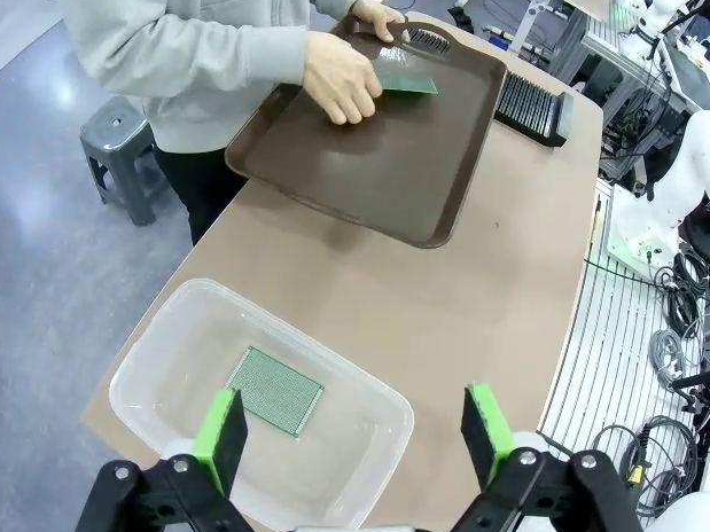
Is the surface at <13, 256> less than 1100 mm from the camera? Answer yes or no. No
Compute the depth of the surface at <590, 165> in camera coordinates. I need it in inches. About 32.0 in
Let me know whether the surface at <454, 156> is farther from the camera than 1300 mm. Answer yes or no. No
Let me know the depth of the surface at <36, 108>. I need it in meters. About 1.761 m
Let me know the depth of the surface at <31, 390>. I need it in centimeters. About 118.0 cm
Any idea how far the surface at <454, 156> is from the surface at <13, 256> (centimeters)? About 186.8 cm
